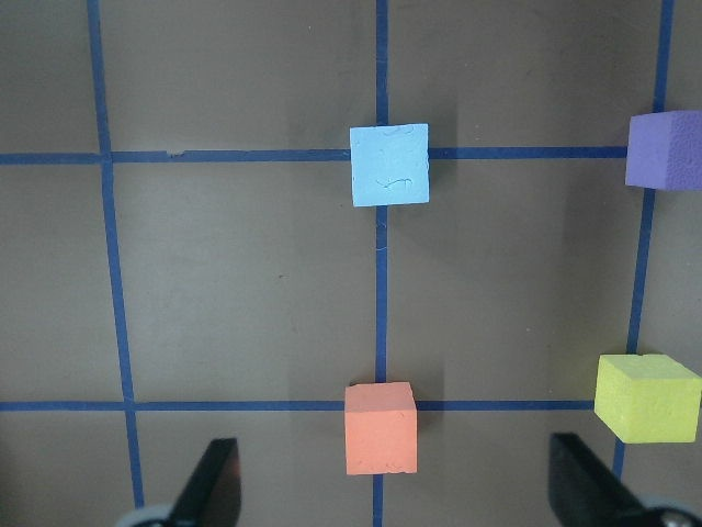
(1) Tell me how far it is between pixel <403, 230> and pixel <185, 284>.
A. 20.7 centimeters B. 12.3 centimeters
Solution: A
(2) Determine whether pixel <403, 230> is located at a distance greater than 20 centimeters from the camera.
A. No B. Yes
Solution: B
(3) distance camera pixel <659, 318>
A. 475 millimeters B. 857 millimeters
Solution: A
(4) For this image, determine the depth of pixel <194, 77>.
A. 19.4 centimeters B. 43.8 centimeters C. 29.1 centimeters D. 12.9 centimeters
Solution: B
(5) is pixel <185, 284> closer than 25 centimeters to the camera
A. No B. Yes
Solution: A
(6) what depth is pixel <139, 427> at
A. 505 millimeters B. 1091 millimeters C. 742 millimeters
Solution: A
